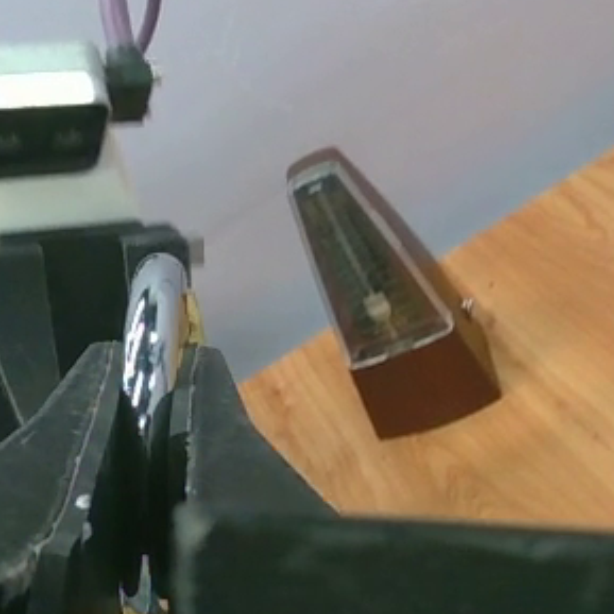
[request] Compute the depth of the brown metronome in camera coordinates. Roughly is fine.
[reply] ~617 mm
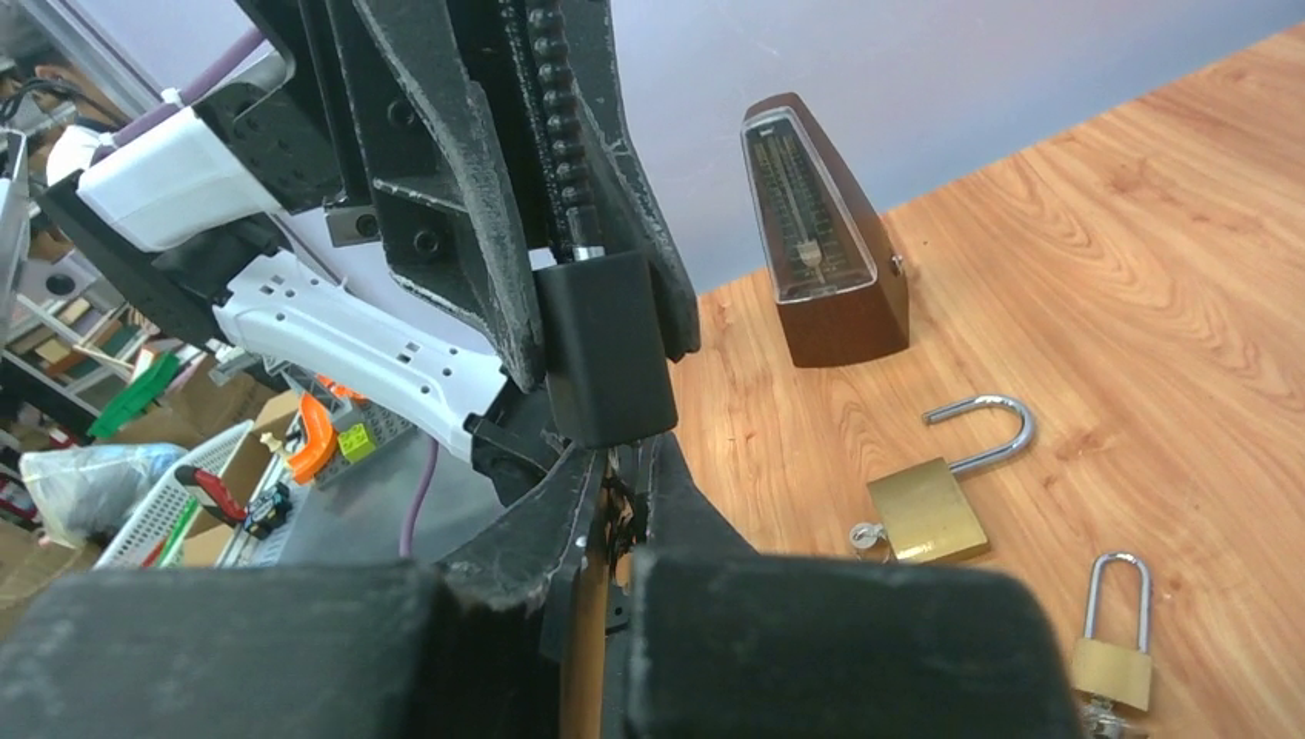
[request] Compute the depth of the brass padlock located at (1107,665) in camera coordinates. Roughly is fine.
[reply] ~299 mm
